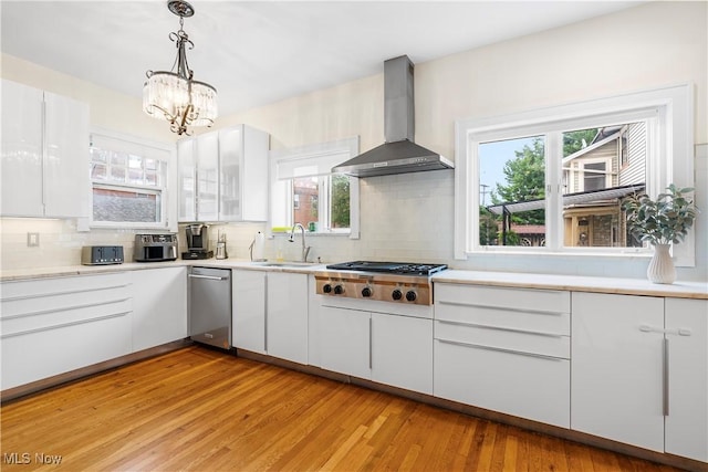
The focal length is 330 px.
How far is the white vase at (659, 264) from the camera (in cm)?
188.5
